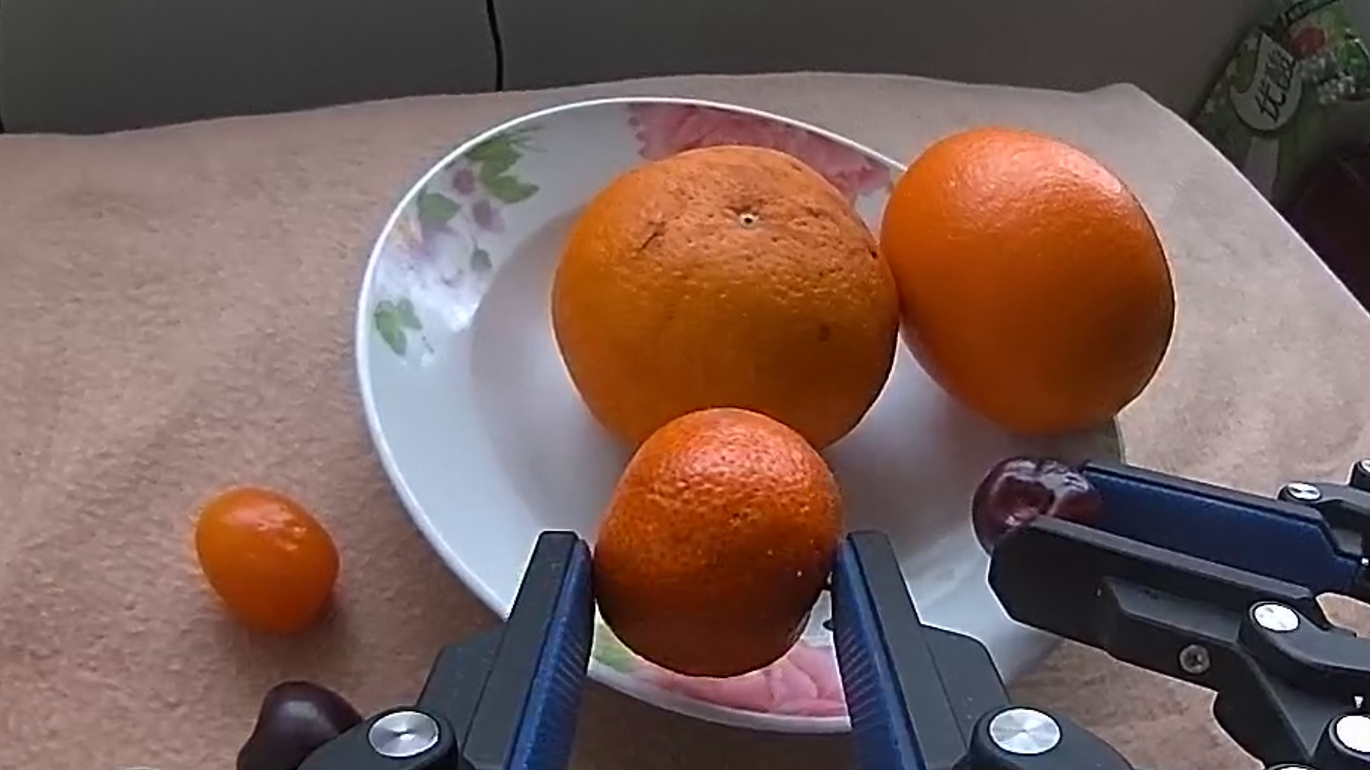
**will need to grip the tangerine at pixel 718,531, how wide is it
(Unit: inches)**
Roughly 1.2 in.

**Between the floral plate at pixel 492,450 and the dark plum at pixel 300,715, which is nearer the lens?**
The dark plum is the nearer one.

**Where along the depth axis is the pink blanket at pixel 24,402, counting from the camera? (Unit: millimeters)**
Roughly 167 mm.

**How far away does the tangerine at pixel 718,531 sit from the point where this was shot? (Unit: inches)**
It's roughly 4.5 in from the lens.

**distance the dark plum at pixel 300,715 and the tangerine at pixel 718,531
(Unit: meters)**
The distance is about 0.079 m.

